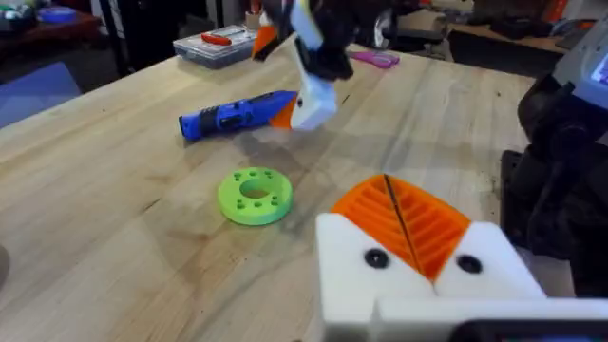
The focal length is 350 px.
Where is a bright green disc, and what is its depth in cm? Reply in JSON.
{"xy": [256, 190], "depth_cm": 43.7}
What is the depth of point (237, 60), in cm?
79.4
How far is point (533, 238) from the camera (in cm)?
38.1
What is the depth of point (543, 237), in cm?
38.0
